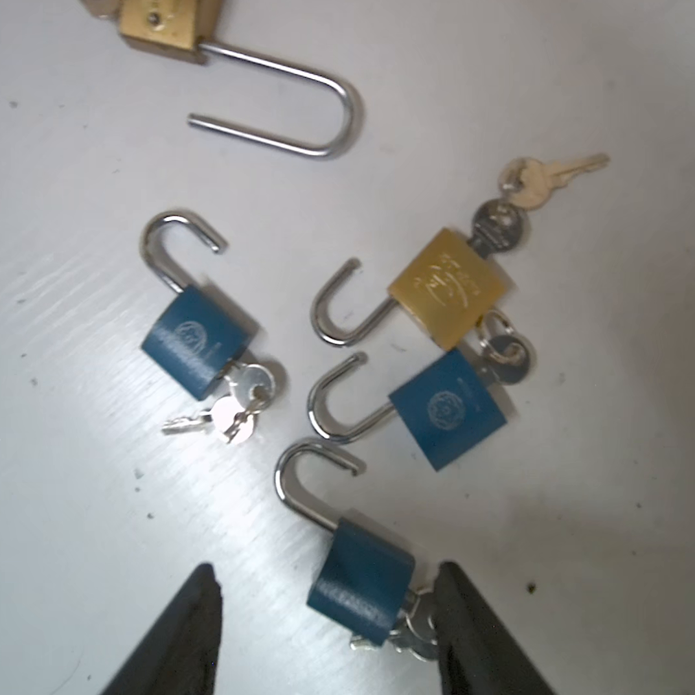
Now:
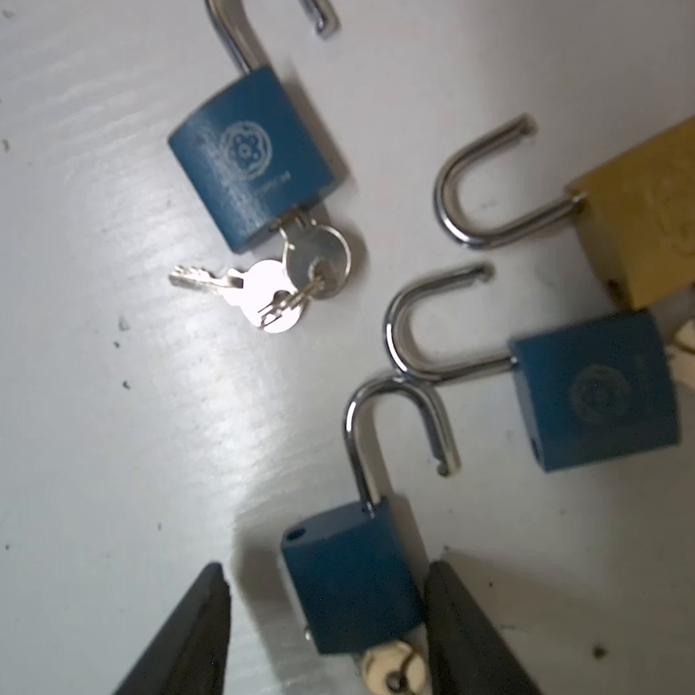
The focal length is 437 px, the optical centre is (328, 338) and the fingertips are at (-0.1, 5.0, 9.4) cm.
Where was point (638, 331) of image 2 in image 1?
[455, 363]
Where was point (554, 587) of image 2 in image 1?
[483, 551]
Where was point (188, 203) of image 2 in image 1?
[162, 378]
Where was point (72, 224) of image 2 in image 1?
[89, 418]
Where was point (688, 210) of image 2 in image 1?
[450, 284]
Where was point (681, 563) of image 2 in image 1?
[555, 501]
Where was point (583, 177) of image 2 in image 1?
[393, 282]
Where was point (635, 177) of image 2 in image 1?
[418, 275]
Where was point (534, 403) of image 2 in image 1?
[411, 429]
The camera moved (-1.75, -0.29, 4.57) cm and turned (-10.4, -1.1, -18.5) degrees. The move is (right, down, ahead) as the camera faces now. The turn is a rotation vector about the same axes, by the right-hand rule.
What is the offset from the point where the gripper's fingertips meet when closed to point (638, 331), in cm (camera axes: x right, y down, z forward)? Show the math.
Same point in image 1: (455, 363)
Lens distortion: small
Without the rotation = (455, 363) rotated by (10.4, 1.1, 18.5) degrees = (462, 325)
Parallax in x = 462 - 638 = -176 px
Pixels from centre = 462 - 328 = 134 px
Depth = (focal length * move right - pixels from centre * move ahead) / parallax = (437 * (-1.75) - 134 * 4.57) / (-176) = (-764.75 - 612.38) / (-176) = -1377.13 / (-176) = 7.8 cm
Right of the camera = (x - centre x) * depth / focal length = (638 - 328) * 7.8 / 437 = 5.5 cm
Down from the camera = (y - centre y) * depth / focal length = (331 - 338) * 7.8 / 437 = -0.1 cm
Offset = (right, down, depth) - fingertips = (5.5, -0.1, 7.8) - (-0.1, 5.0, 9.4) = (5.6, -5.1, -1.6) cm
Is that point where the fingertips would close? no
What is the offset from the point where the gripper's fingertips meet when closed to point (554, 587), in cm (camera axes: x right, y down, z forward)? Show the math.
Same point in image 1: (483, 551)
Lens distortion: small
Without the rotation = (483, 551) rotated by (10.4, 1.1, 18.5) degrees = (422, 498)
Parallax in x = 422 - 554 = -132 px
Pixels from centre = 422 - 328 = 94 px
Depth = (focal length * move right - pixels from centre * move ahead) / parallax = (437 * (-1.75) - 94 * 4.57) / (-132) = (-764.75 - 429.58) / (-132) = -1194.33 / (-132) = 9.0 cm
Right of the camera ≈ 4.7 cm
Down from the camera ≈ 4.9 cm
Offset = (right, down, depth) - fingertips = (4.7, 4.9, 9.0) - (-0.1, 5.0, 9.4) = (4.8, -0.1, -0.4) cm
Is that point where the fingertips would close? maybe
